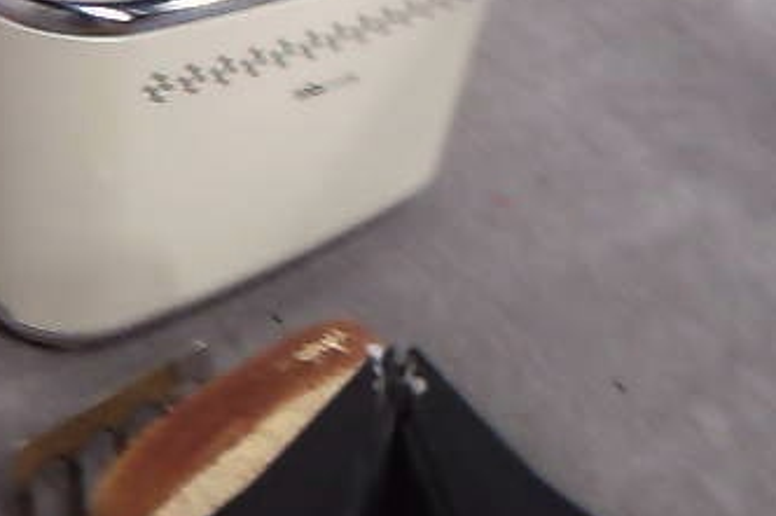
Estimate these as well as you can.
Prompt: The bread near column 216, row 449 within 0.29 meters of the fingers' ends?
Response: yes

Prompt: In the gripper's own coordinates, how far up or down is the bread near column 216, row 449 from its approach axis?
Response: down 0.093 meters

